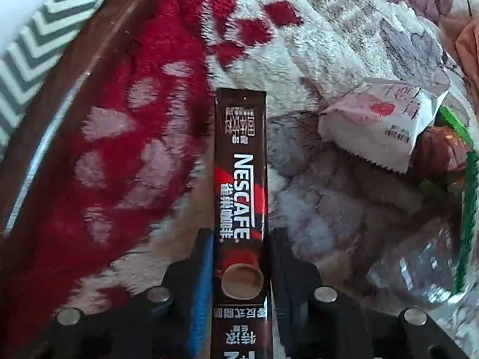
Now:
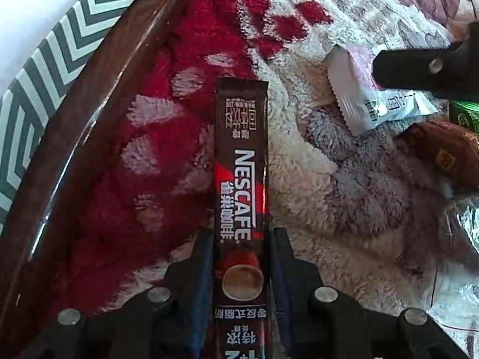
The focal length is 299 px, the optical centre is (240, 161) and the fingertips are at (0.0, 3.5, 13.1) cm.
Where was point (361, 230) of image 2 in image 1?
[302, 252]
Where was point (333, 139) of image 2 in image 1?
[284, 154]
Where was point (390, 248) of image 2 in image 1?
[336, 270]
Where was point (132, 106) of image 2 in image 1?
[87, 119]
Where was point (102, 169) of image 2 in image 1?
[57, 182]
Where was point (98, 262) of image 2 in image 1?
[53, 269]
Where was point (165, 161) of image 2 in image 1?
[112, 175]
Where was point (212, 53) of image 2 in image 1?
[170, 62]
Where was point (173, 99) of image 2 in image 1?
[127, 111]
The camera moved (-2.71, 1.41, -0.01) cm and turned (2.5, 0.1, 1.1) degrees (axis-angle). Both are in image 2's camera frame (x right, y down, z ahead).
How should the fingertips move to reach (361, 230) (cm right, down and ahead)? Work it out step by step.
In image 1: (302, 252)
Lens distortion: too large to triangulate
Estimated depth ≈ 12.8 cm
Right of the camera ≈ 5.6 cm
Down from the camera ≈ 3.2 cm
From the fingertips = (right, down, depth) − fingertips = (5.6, 3.2, 12.8) − (0.0, 3.5, 13.1) = (5.6, -0.3, -0.3) cm
Would closing now pinch that exact spot? no
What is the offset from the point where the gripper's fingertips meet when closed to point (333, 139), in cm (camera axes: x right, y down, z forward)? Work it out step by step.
In image 1: (284, 154)
Lens distortion: small
With the camera's turn undone = (284, 154) rotated by (-2.5, -0.1, -1.1) degrees = (283, 166)
Shift in x = 283 − 333 = -50 px
Pixels from centre = 283 − 240 = 43 px
Depth = (focal length × move right − pixels from centre × move ahead) ÷ shift = (299 × (-2.71) − 43 × (-0.01)) ÷ (-50) = (-810.29 − (-0.43)) ÷ (-50) = -809.86 ÷ (-50) = 16.2 cm
Right of the camera ≈ 5.2 cm
Down from the camera ≈ -1.2 cm
From the fingertips = (right, down, depth) − fingertips = (5.2, -1.2, 16.2) − (0.0, 3.5, 13.1) = (5.2, -4.7, 3.1) cm
Would closing now pinch that exact spot? no
